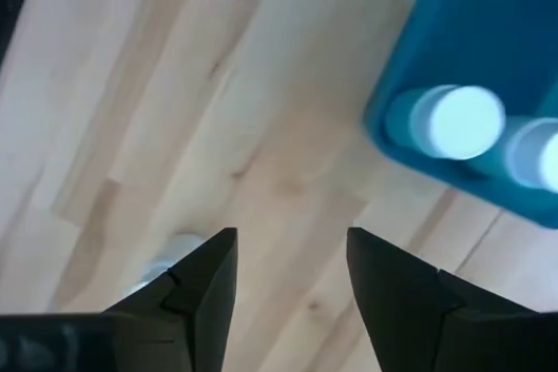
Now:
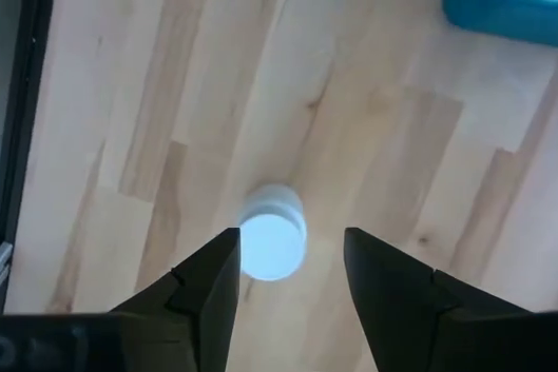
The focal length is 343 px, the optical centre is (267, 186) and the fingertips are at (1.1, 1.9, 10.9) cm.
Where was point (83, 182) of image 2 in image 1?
[18, 198]
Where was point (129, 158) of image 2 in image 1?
[65, 185]
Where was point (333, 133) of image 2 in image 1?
[252, 202]
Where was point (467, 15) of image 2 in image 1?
[378, 139]
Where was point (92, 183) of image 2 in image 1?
[25, 202]
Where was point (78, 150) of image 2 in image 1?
[17, 168]
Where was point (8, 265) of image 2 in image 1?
out of view
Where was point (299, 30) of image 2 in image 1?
[236, 108]
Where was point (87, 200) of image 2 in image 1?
[18, 215]
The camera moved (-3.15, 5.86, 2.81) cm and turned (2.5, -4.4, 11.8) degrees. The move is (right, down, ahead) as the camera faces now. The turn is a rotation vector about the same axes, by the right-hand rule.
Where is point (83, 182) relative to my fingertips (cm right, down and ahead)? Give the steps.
Same point in image 1: (18, 198)
Lens distortion: small
With the camera's turn undone = (18, 198) rotated by (-2.5, 4.4, -11.8) degrees = (64, 258)
Parallax in y = 258 − 182 = 76 px
Pixels from centre = 258 − 186 = 72 px
Depth = (focal length × move down − pixels from centre × move ahead) / parallax = (343 × 5.86 − 72 × 2.81) / 76 = (2009.98 − 202.32) / 76 = 1807.66 / 76 = 23.8 cm
Right of the camera = (x − centre x) × depth / focal length = (83 − 267) × 23.8 / 343 = -12.8 cm
Down from the camera = (y − centre y) × depth / focal length = (182 − 186) × 23.8 / 343 = -0.3 cm
From the fingertips = (right, down, depth) − fingertips = (-12.8, -0.3, 23.8) − (1.1, 1.9, 10.9) = (-13.9, -2.2, 12.9) cm
Would the fingertips close on that exact spot? no
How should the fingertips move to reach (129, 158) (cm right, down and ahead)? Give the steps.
Same point in image 1: (65, 185)
Lens distortion: small
With the camera's turn undone = (65, 185) rotated by (-2.5, 4.4, -11.8) degrees = (104, 237)
Parallax in y = 237 − 158 = 79 px
Pixels from centre = 237 − 186 = 51 px
Depth = (focal length × move down − pixels from centre × move ahead) / parallax = (343 × 5.86 − 51 × 2.81) / 79 = (2009.98 − 143.31) / 79 = 1866.67 / 79 = 23.6 cm
Right of the camera = (x − centre x) × depth / focal length = (129 − 267) × 23.6 / 343 = -9.5 cm
Down from the camera = (y − centre y) × depth / focal length = (158 − 186) × 23.6 / 343 = -1.9 cm
From the fingertips = (right, down, depth) − fingertips = (-9.5, -1.9, 23.6) − (1.1, 1.9, 10.9) = (-10.6, -3.8, 12.7) cm
Would the fingertips close on that exact spot? no
